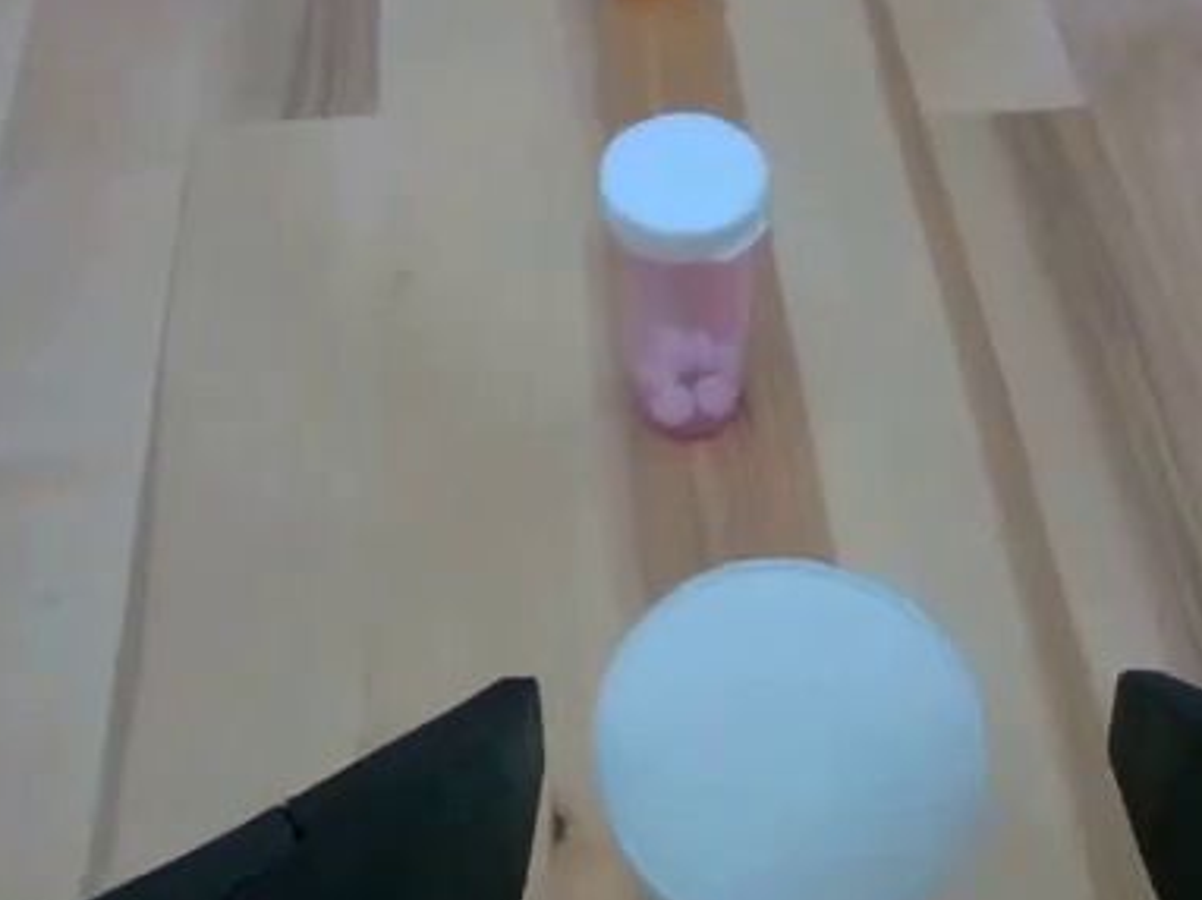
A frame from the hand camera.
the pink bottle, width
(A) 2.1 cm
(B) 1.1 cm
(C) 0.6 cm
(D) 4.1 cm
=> (A)
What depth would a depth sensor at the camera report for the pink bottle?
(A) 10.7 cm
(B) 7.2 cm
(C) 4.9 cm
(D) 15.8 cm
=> (D)
